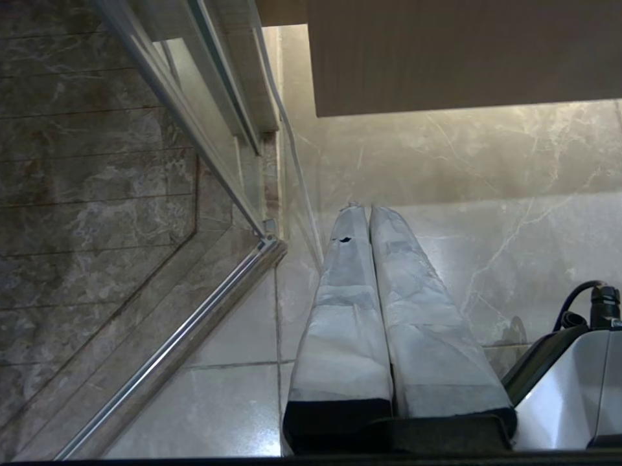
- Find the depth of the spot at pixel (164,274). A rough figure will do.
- around 58 cm
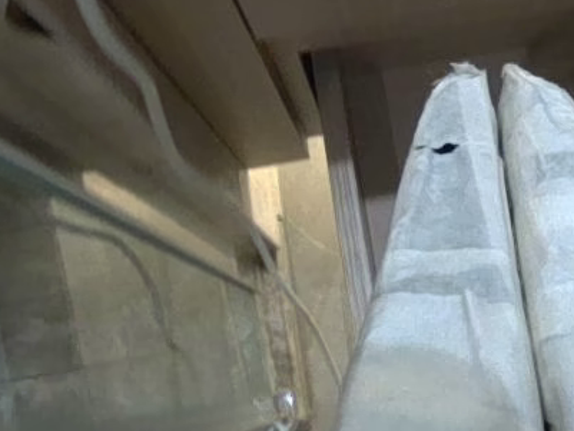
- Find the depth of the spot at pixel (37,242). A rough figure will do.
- around 41 cm
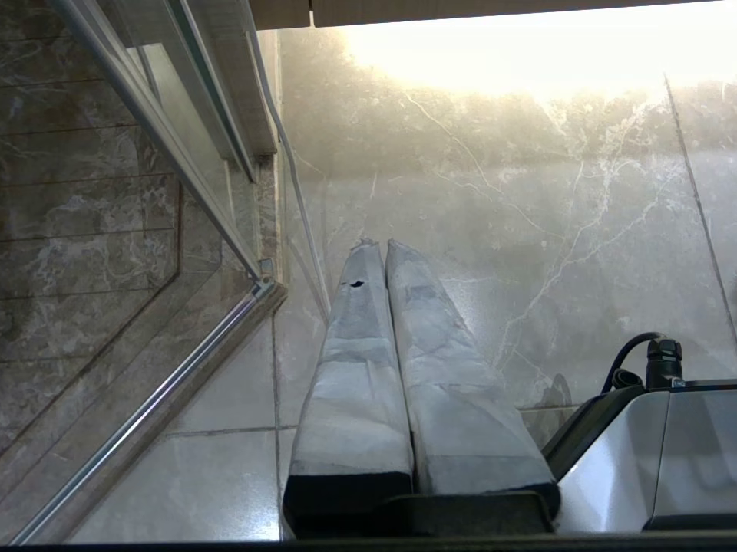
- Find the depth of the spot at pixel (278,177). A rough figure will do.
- around 61 cm
